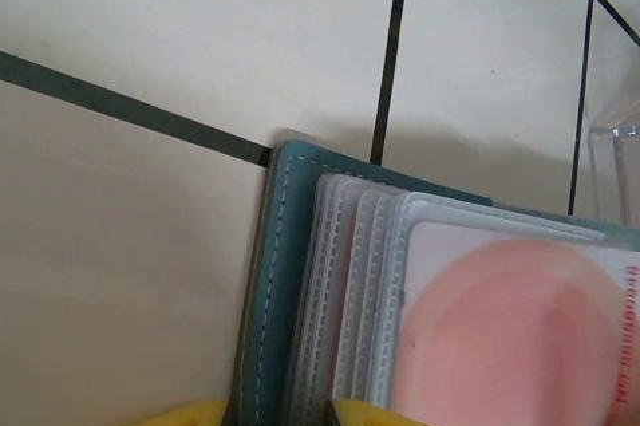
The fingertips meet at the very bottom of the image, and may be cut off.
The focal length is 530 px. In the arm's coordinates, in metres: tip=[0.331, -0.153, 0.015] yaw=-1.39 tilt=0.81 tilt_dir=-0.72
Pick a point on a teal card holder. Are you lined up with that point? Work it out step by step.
Teal card holder: pixel (279, 311)
Going straight down, the gripper lands at: (281, 425)
Error right in the image ≈ 0.003 m
Error up in the image ≈ 0.020 m
Image right, in the arm's axes = (cos(yaw), sin(yaw)) = (cos(-1.39), sin(-1.39)) = (0.180, -0.984)
Image up, in the arm's axes = (-sin(yaw), cos(yaw)) = (0.984, 0.180)
Move = error right × image right + error up × image up = 0.003 × (0.180, -0.984) + 0.020 × (0.984, 0.180) = (0.020, 0.001) m
Goal = tip + move = (0.331, -0.153) + (0.020, 0.001) = (0.351, -0.152) m
Distance to move = √(0.020² + 0.001²) = 0.02002 m
Lined up (within 0.02 m)? 0.02002 ≥ 0.02, so no
